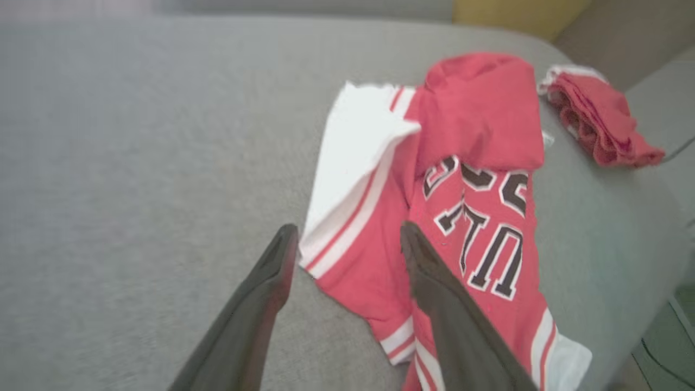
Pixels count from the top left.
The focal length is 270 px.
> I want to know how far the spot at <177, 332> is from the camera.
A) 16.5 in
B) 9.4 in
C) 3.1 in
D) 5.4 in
D
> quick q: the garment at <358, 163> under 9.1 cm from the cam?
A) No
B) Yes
A
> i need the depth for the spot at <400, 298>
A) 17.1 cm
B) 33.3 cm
A
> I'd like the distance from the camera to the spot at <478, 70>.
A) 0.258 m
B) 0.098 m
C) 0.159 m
A
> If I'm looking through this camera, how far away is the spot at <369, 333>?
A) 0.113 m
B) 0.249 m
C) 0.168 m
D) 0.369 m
C
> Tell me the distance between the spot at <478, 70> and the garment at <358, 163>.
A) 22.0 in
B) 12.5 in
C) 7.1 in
C
